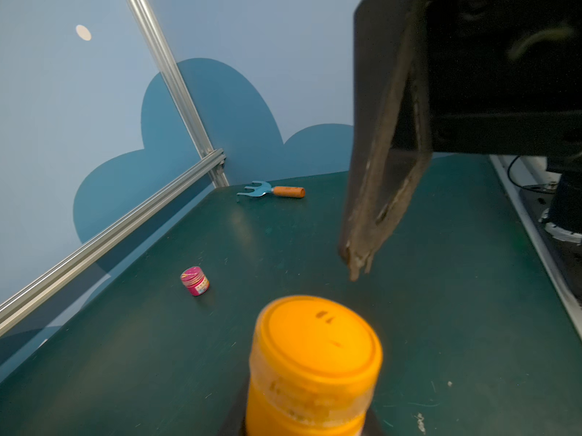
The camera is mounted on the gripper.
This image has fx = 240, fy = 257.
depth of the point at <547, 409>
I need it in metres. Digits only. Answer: 0.172
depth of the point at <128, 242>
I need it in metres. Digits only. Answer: 0.531
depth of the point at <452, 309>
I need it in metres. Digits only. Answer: 0.255
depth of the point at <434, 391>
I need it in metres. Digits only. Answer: 0.200
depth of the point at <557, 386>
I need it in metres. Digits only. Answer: 0.182
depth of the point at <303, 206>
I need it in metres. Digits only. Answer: 0.520
